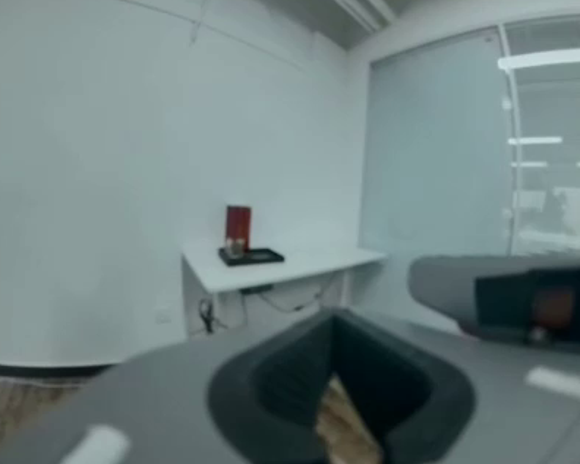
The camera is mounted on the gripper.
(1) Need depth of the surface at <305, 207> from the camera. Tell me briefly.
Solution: 5.5 feet, roughly.
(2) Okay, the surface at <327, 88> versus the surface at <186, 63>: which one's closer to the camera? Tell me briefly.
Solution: Should be the surface at <186, 63>.
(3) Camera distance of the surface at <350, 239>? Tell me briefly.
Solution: Around 5.6 feet.
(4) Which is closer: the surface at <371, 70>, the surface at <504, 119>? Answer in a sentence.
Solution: Pretty sure it's the surface at <504, 119>.
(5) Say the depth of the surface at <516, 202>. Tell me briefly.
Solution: 2.5 feet, roughly.
